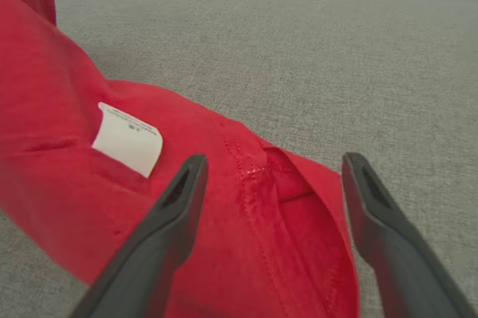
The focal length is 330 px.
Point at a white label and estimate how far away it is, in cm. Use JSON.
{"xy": [128, 138], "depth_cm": 12.5}
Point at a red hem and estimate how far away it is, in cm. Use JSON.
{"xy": [297, 229], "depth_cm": 14.6}
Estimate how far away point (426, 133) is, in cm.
18.5
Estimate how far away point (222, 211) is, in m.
0.132
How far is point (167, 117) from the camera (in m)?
0.156
